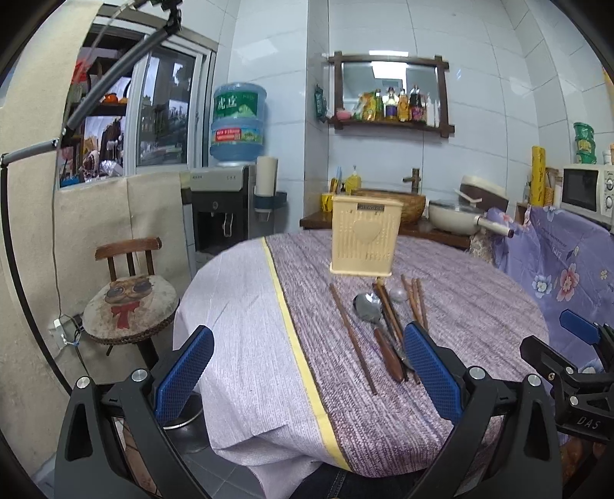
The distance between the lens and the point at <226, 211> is 96.3 centimeters.
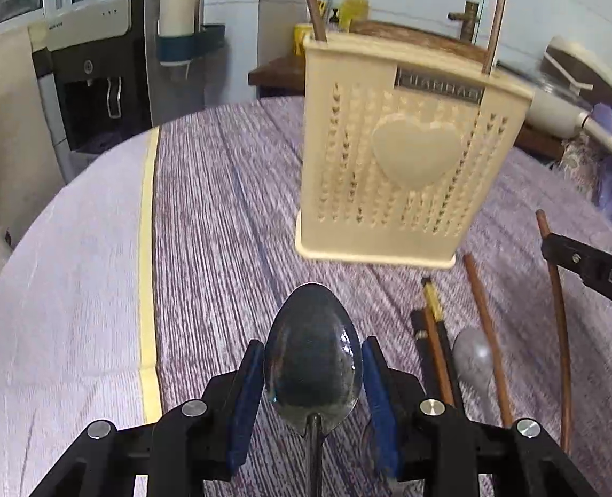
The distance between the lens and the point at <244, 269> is 23.5 centimeters.
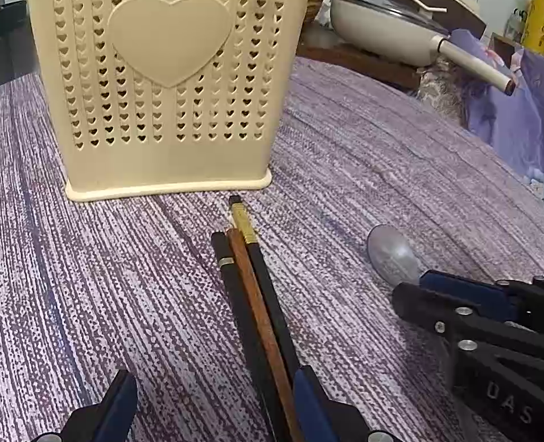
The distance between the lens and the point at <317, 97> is 38.9 centimeters.
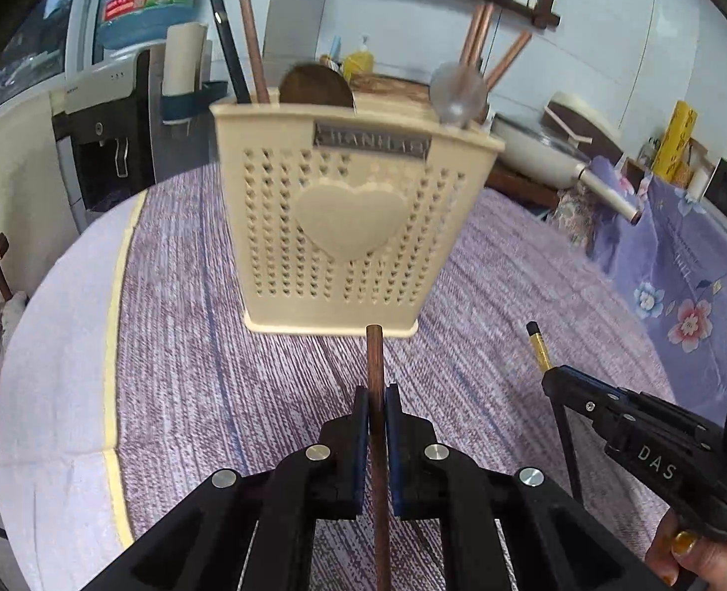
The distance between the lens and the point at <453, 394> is 19.9 centimeters.
